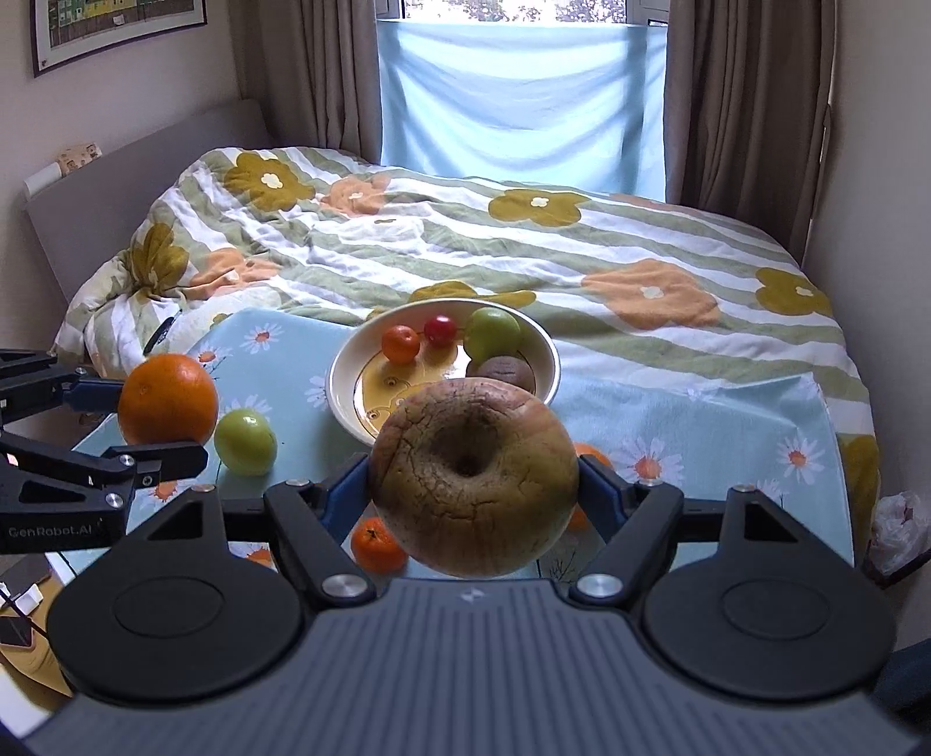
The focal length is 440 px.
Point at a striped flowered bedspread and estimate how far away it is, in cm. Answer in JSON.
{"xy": [647, 292], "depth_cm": 81.5}
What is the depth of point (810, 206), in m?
1.004
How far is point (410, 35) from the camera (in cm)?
131.7
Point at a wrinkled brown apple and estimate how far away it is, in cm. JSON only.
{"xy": [473, 468], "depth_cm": 11.9}
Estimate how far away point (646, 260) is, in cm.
91.2
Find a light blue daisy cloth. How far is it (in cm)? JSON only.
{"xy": [767, 434], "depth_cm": 32.3}
